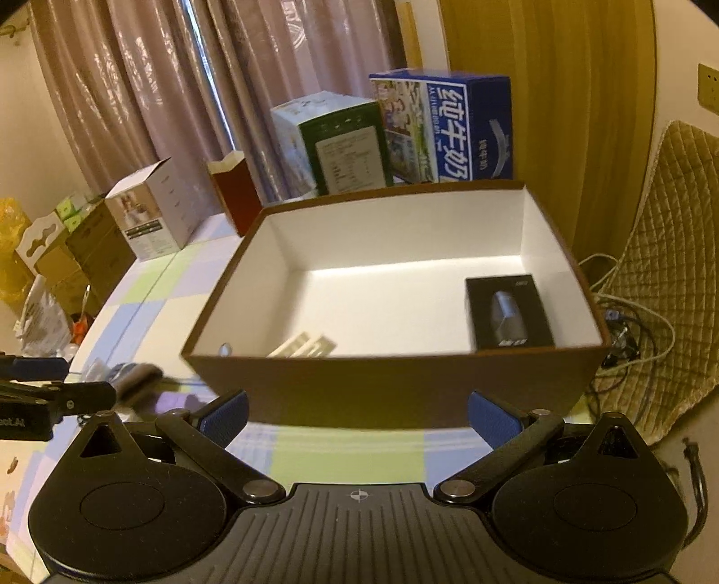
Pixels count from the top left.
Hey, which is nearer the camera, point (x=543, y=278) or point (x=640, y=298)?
point (x=543, y=278)
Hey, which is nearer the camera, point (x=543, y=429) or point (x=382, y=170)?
point (x=543, y=429)
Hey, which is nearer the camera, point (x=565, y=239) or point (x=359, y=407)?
point (x=359, y=407)
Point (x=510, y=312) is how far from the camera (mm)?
approx. 309 mm
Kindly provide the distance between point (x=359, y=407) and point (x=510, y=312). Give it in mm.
approx. 172 mm
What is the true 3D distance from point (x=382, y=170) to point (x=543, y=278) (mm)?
approx. 299 mm
